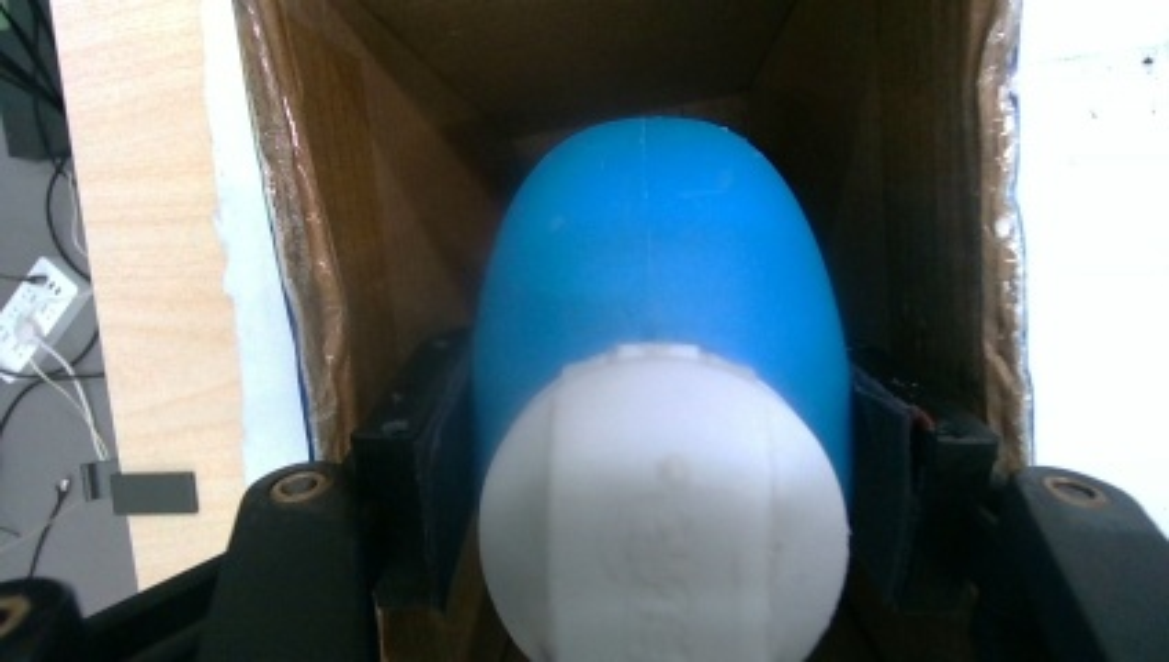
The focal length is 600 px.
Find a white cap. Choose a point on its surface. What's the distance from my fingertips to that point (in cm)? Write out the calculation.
Where the fingertips would meet: at (636, 371), depth ≈ 11.4 cm
White cap: at (663, 519), depth ≈ 5.9 cm
Ahead = object depth − fingertip depth = 5.9 − 11.4 = -5.5 cm
Right of the fingertips ≈ -0.2 cm
Down from the fingertips ≈ 1.1 cm
Straight-line distance = √(ahead² + right² + down²) = √((-5.5)² + (-0.2)² + 1.1²) = 5.6 cm
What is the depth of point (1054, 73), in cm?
22.1
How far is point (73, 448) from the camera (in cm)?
103.0
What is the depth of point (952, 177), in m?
0.082
